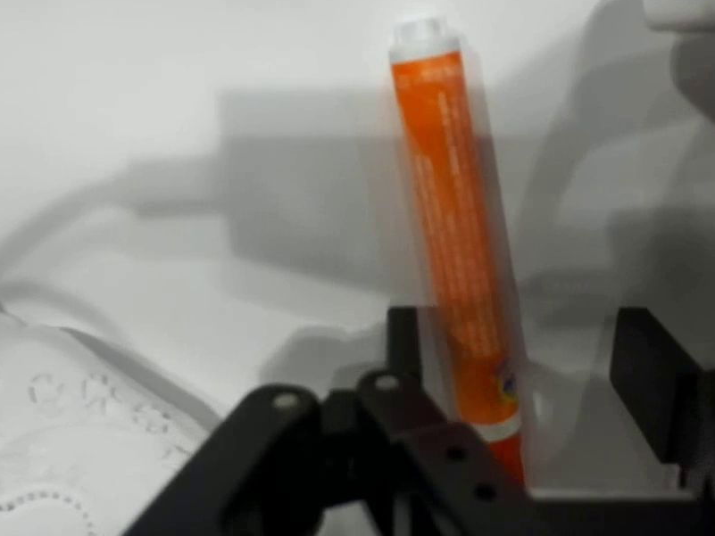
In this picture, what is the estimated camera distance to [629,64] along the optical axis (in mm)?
147

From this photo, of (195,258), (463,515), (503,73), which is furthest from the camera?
(195,258)

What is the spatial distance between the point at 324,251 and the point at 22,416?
10.0 centimetres

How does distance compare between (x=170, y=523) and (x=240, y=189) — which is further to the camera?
(x=240, y=189)

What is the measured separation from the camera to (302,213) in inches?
6.61

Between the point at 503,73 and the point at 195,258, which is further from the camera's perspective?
the point at 195,258

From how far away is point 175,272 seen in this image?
177mm

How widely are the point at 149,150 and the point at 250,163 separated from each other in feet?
0.082

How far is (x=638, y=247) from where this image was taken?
16.3 centimetres

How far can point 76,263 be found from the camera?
17.8 centimetres

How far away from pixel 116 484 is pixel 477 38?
0.528ft

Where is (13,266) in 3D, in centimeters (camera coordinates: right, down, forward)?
(-9.1, 0.0, 18.0)

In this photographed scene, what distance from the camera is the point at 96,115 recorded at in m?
0.163

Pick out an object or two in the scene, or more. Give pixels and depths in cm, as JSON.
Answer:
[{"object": "orange marker", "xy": [455, 219], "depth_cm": 15.6}]

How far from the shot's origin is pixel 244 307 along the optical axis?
0.587 ft

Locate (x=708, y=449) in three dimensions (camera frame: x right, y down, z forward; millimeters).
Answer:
(55, 28, 99)

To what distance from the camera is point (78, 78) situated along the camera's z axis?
0.527 ft

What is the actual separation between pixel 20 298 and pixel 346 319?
89 millimetres
